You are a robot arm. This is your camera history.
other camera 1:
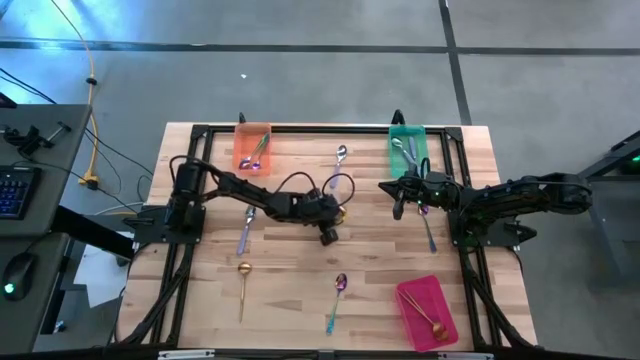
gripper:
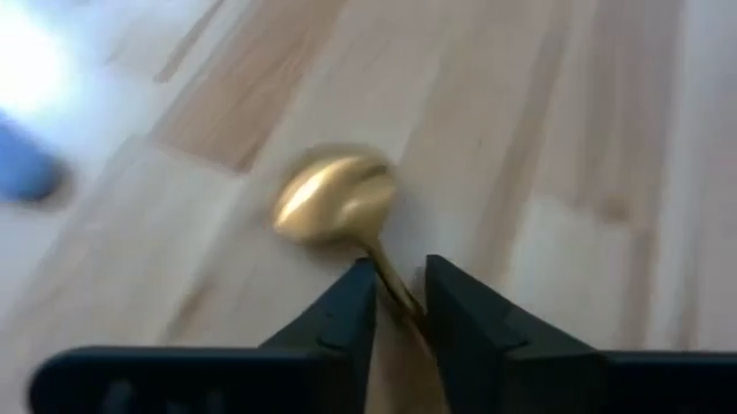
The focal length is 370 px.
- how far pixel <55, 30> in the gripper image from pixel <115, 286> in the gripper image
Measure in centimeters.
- 9 cm.
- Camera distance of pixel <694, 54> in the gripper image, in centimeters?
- 12 cm.
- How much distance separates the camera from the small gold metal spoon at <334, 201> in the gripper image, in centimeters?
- 9 cm.
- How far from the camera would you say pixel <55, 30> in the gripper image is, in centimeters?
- 12 cm.
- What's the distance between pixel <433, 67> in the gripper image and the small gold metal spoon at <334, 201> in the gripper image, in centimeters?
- 6 cm.
